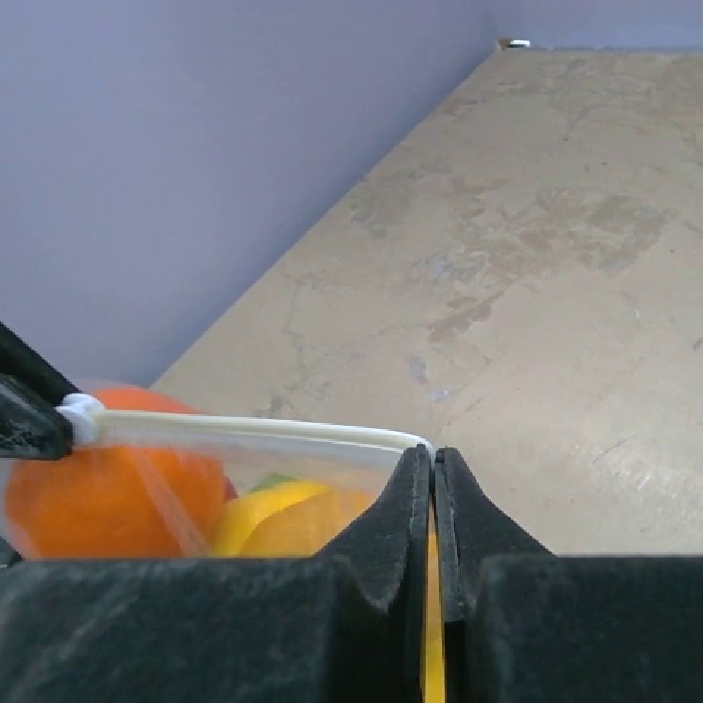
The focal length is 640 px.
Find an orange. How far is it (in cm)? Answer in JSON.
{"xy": [117, 501], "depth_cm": 20.0}
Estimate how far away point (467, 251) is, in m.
0.594
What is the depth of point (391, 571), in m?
0.078
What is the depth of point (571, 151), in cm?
62.7
